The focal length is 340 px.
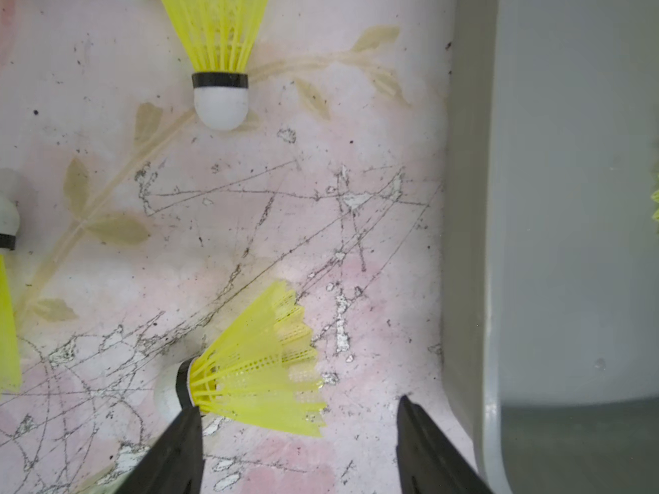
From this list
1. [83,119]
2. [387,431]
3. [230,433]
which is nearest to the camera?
[83,119]

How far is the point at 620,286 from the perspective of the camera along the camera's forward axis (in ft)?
0.757

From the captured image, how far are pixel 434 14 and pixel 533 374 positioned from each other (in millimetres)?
208

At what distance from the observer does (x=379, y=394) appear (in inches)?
7.98

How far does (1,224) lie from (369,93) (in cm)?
18.5

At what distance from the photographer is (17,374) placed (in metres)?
0.154

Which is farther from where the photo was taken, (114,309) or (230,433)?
(230,433)

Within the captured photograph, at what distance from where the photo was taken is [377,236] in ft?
0.635

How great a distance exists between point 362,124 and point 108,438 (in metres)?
0.206

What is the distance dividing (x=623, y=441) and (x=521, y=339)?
87 millimetres

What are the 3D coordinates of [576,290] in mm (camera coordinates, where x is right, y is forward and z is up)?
(151, 224, -25)

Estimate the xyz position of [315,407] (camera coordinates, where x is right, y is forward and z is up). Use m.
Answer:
(-0.009, 0.191, -0.084)

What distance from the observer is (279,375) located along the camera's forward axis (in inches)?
7.02

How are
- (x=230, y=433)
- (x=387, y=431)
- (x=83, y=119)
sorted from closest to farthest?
1. (x=83, y=119)
2. (x=230, y=433)
3. (x=387, y=431)

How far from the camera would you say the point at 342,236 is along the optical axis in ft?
0.619

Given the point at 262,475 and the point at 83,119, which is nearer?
the point at 83,119

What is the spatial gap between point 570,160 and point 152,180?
0.785 feet

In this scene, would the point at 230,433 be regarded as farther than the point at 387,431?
No

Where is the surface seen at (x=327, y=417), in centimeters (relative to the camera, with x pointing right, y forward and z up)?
(-0.2, 19.7, -9.1)

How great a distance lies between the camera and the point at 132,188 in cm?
16.1

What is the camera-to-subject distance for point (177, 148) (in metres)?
0.164

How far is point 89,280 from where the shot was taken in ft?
0.526

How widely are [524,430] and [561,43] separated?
0.709 feet
